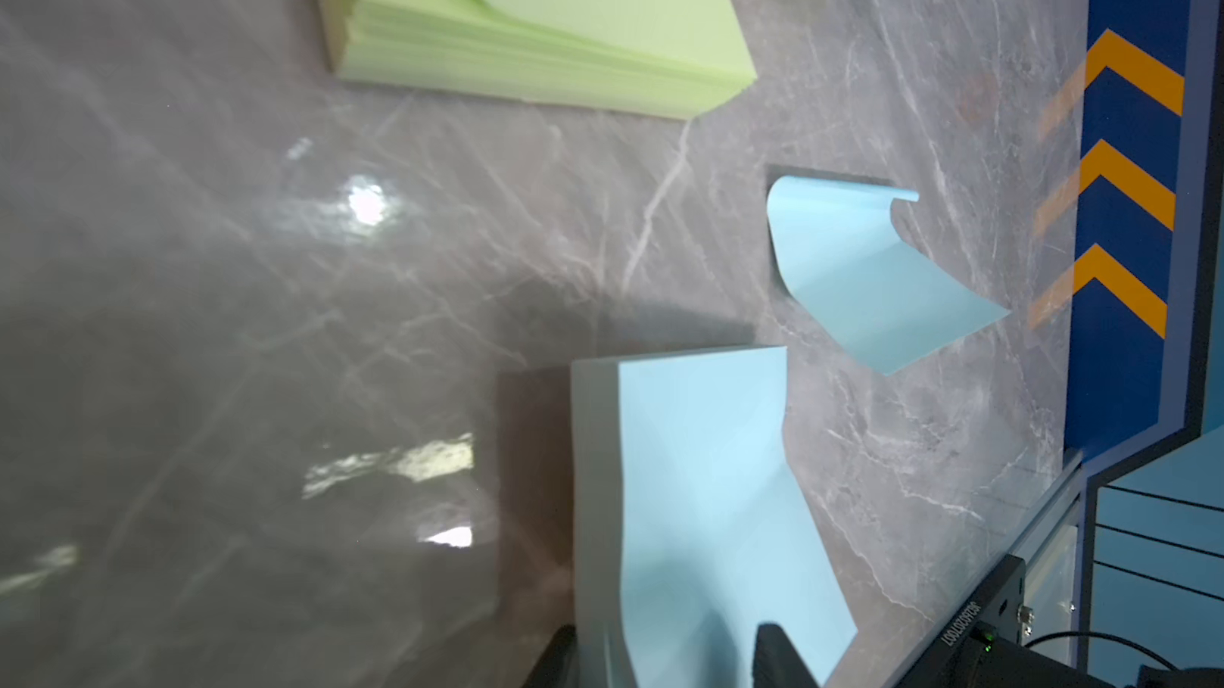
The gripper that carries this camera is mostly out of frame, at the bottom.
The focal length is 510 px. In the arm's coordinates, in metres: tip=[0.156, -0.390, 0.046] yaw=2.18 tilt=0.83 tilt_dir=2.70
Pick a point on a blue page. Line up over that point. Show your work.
Blue page: at (882, 298)
Spot straight below the gripper: (672, 651)
Offset right in the picture: about 0.102 m
Offset up in the picture: about 0.062 m
Picture right, in the arm's axes = (cos(yaw), sin(yaw)) = (cos(2.18), sin(2.18)) = (-0.572, 0.820)
Picture up, in the arm's axes = (-sin(yaw), cos(yaw)) = (-0.820, -0.572)
Move = offset right * picture right + offset up * picture up = 0.102 * (-0.572, 0.820) + 0.062 * (-0.820, -0.572) = (-0.109, 0.048) m
New position = tip + move = (0.156, -0.390) + (-0.109, 0.048) = (0.047, -0.342) m
Length of the move = sqrt((-0.109)^2 + 0.048^2) = 0.119 m
Lined up already (within 0.02 m)? 0.119 >= 0.02, so no
